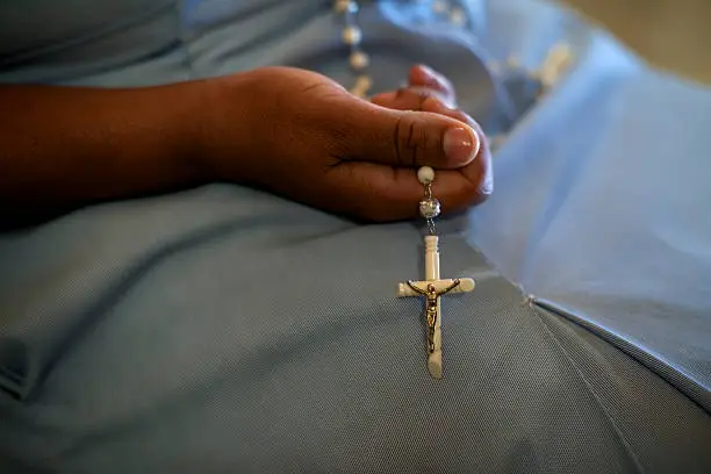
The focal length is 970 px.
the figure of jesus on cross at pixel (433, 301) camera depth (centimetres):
35.4
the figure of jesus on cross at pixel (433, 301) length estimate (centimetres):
5.2
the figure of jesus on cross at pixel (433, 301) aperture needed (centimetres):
2.8
